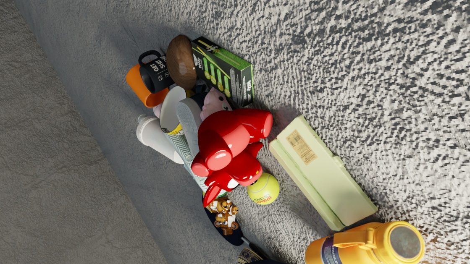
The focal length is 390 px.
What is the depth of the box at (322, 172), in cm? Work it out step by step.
Edges: (284, 128), (357, 221)
Actual size across the view ≈ 19.7 cm
Size in pixels = √((357 - 284)² + (221 - 128)²) = 118 px
Depth = focal length × actual size / size in pixels = 390 × 19.7 / 118 = 65.1 cm
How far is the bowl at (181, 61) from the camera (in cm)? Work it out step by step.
Edges: (177, 35), (187, 89)
Actual size across the view ≈ 11.8 cm
Size in pixels = √((187 - 177)² + (89 - 35)²) = 55 px
Depth = focal length × actual size / size in pixels = 390 × 11.8 / 55 = 83.7 cm
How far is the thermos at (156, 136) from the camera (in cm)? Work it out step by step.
Edges: (139, 116), (183, 164)
Actual size across the view ≈ 19.8 cm
Size in pixels = √((183 - 139)² + (164 - 116)²) = 65 px
Depth = focal length × actual size / size in pixels = 390 × 19.8 / 65 = 118.8 cm
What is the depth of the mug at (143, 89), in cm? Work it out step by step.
Edges: (127, 72), (162, 102)
Actual size across the view ≈ 12.3 cm
Size in pixels = √((162 - 127)² + (102 - 72)²) = 46 px
Depth = focal length × actual size / size in pixels = 390 × 12.3 / 46 = 104.3 cm
